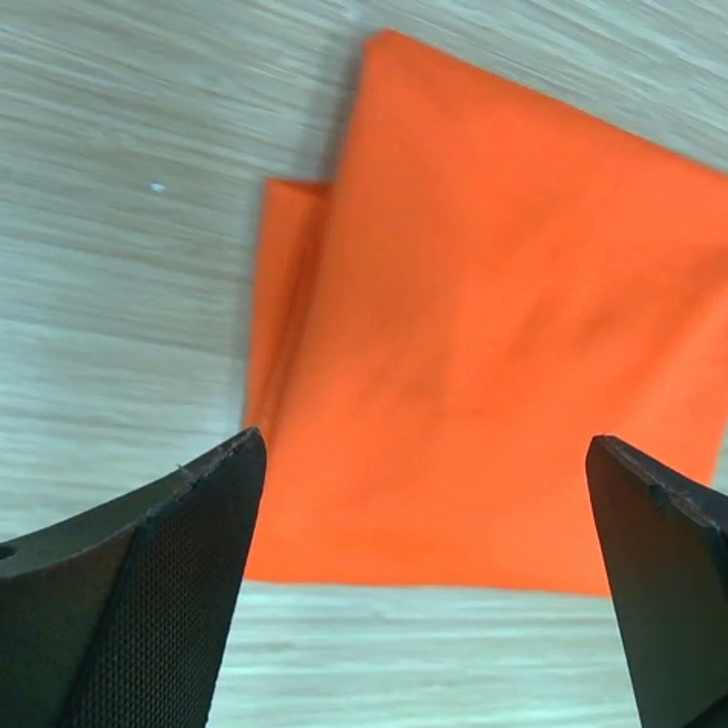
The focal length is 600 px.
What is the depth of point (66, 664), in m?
0.067
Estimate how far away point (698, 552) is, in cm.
9.1
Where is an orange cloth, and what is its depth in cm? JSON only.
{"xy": [515, 282], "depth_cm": 24.8}
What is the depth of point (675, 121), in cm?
28.5
